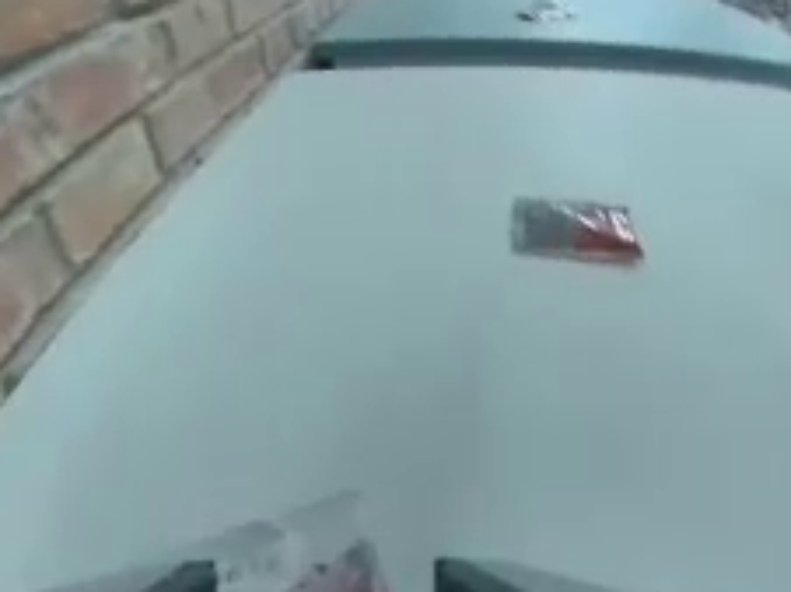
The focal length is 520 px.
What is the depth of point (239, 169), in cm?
39.0
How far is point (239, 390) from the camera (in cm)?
21.8
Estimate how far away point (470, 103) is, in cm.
44.8
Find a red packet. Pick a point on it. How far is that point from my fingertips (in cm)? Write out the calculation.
Where the fingertips would meet: pixel (362, 562), depth ≈ 11.0 cm
Red packet: pixel (579, 236), depth ≈ 27.2 cm
Forward = object depth - fingertip depth = 27.2 - 11.0 = 16.2 cm
Right of the fingertips ≈ 13.2 cm
Down from the fingertips ≈ -10.0 cm
Distance = √(forward² + right² + down²) = √(16.2² + 13.2² + (-10.0)²) = 23.2 cm
